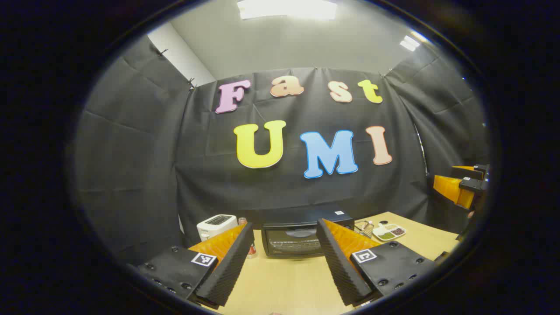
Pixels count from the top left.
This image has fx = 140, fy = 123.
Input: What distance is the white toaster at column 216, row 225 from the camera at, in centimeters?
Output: 53.2 centimetres
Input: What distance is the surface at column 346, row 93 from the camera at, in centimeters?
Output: 97.0 centimetres
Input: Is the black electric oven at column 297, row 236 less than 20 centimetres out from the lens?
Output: no
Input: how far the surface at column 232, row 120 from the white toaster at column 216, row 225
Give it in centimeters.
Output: 82.8 centimetres
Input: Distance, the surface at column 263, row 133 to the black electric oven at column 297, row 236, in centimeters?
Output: 73.9 centimetres
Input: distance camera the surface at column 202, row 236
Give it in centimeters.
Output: 47.4 centimetres
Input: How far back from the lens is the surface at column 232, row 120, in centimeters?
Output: 98.7 centimetres
